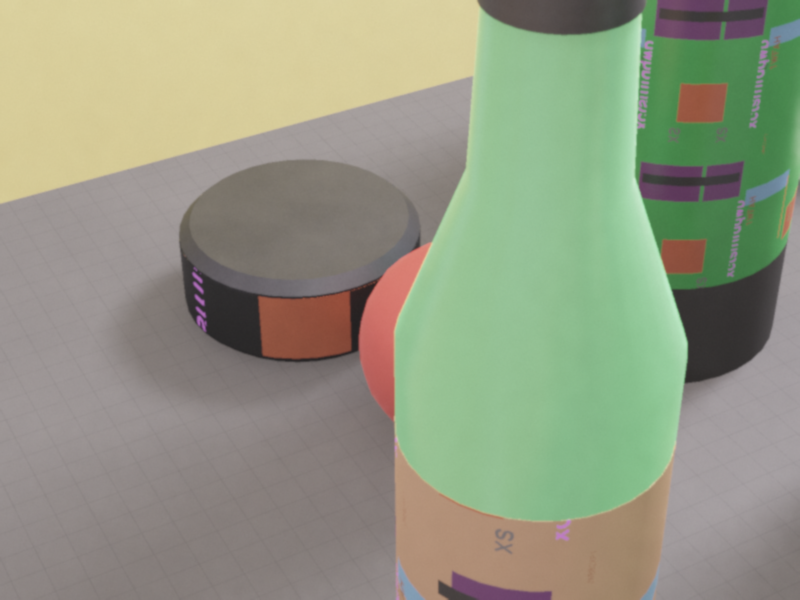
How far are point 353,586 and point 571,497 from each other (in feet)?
0.519

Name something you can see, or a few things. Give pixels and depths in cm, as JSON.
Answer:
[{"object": "can", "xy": [292, 256], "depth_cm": 52.2}]

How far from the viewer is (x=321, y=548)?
18.12 inches

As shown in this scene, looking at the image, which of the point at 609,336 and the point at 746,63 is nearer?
the point at 609,336

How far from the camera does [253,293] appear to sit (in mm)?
512

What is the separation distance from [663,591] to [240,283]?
6.75 inches

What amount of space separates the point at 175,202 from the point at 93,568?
0.199 metres

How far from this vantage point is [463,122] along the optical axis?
2.181 ft

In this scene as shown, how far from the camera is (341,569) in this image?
1.488 feet

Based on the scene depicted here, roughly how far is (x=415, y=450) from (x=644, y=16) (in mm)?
184

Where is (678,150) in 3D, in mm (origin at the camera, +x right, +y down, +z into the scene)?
(84, -45, 467)

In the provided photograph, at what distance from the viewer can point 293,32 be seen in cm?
92.1

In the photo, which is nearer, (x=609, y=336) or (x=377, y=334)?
(x=609, y=336)

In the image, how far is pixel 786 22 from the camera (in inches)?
17.68

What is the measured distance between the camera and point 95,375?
1.728 ft

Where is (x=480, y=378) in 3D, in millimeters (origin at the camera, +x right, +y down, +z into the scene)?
(15, 15, 294)

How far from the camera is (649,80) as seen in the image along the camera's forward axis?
456 millimetres

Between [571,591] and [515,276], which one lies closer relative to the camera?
[515,276]
